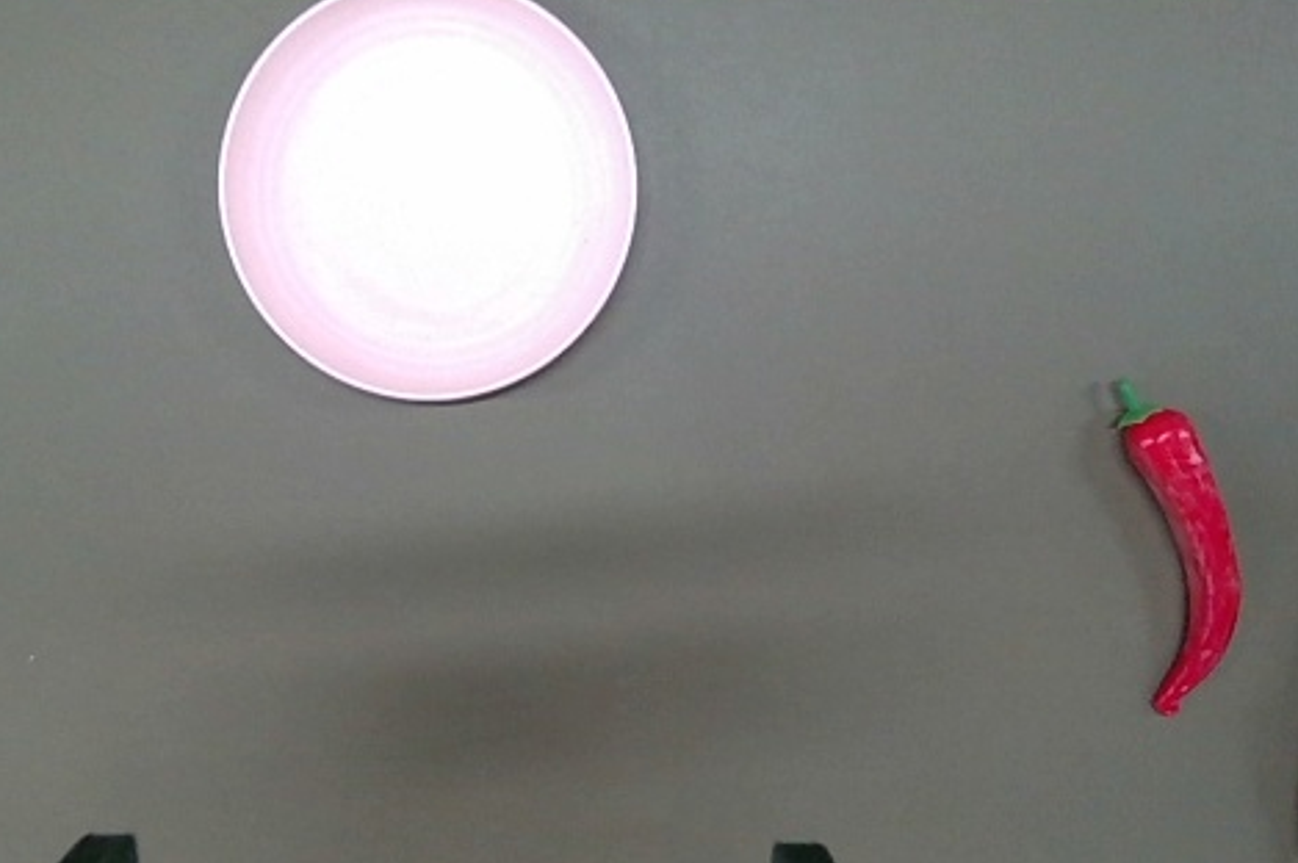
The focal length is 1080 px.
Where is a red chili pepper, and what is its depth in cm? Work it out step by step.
Pixel: (1161, 438)
Edge pixels: (1166, 407), (1202, 681)
Apparent span = √((1202 - 1166)² + (681 - 407)²) = 276 px
True span ≈ 14.3 cm
Depth = focal length × true span / apparent span = 1080 × 14.3 / 276 = 56.0 cm
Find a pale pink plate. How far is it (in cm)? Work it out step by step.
Pixel: (427, 153)
Edge pixels: (220, 186), (635, 186)
Apparent span = 635 - 220 = 415 px
True span ≈ 19.7 cm
Depth = focal length × true span / apparent span = 1080 × 19.7 / 415 = 51.3 cm
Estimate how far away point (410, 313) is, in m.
0.525
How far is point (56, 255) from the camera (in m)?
0.537
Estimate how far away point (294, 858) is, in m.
0.576
